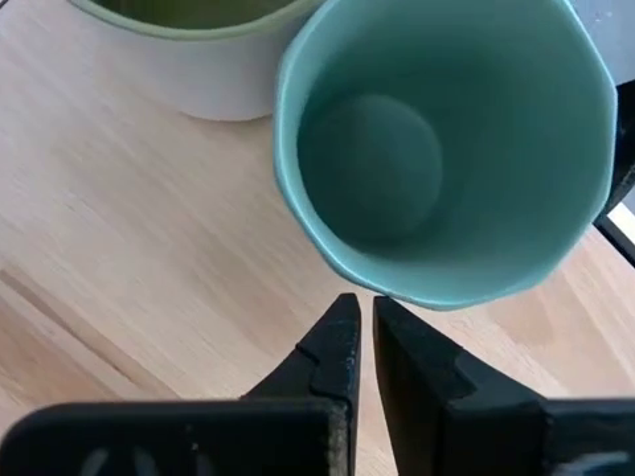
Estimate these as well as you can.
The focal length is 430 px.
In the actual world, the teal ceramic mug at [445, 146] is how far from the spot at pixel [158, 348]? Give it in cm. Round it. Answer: About 16 cm, straight-line.
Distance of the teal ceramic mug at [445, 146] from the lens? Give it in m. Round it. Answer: 0.18 m from the camera.
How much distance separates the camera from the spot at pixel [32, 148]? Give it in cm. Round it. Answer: Somewhere near 19 cm.
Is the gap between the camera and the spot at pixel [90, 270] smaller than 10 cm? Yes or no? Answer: No
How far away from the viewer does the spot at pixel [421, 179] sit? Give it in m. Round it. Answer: 0.19 m or so.
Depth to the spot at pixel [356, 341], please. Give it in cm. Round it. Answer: Close to 8 cm.
